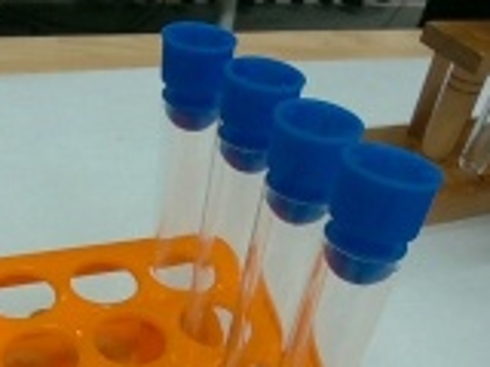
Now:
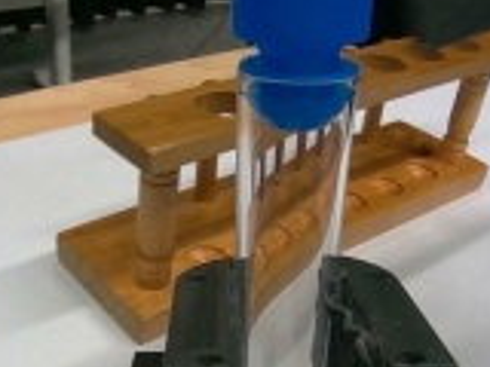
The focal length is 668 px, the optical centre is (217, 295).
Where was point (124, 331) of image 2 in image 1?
hidden
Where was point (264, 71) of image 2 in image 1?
moved
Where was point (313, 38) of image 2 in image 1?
moved
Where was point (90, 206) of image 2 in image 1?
hidden
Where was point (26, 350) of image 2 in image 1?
hidden
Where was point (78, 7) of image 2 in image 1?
out of view
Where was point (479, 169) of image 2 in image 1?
out of view
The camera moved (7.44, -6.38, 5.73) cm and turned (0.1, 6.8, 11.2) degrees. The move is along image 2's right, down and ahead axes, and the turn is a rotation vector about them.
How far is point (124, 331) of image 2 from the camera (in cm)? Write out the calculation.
Same point in image 1: hidden, so can't triangulate
Depth by eye ≈ 27.2 cm
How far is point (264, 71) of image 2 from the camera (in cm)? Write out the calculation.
Same point in image 1: it moved, so can't triangulate
Depth by eye ≈ 6.8 cm
